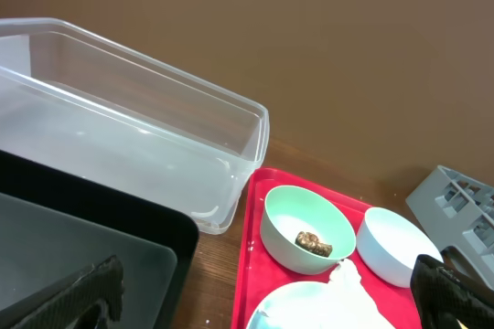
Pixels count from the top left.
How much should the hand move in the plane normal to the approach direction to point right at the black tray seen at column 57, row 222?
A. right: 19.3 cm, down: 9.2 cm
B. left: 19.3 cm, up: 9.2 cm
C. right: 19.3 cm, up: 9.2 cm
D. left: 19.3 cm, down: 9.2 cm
D

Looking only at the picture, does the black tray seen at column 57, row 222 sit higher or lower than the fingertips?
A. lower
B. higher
B

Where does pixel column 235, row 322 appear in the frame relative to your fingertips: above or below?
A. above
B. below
B

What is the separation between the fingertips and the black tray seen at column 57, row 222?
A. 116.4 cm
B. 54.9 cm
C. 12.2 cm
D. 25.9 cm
D

